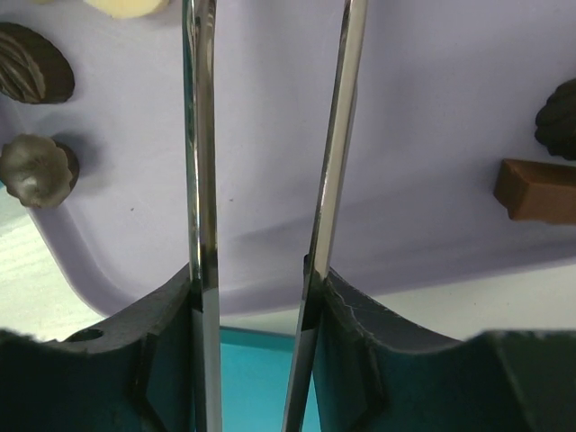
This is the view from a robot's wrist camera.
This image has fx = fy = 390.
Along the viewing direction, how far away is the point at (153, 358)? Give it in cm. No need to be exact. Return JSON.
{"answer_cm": 6}

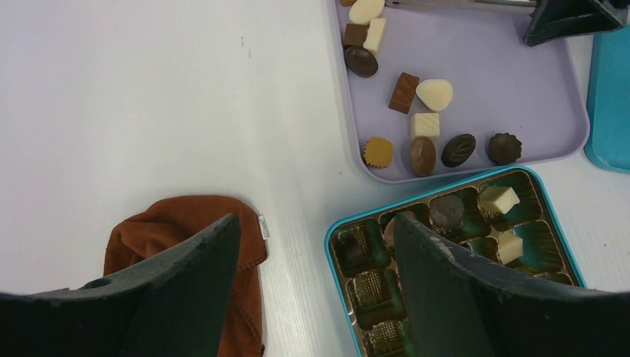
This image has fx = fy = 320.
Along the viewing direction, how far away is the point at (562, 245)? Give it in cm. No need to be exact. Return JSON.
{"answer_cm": 25}

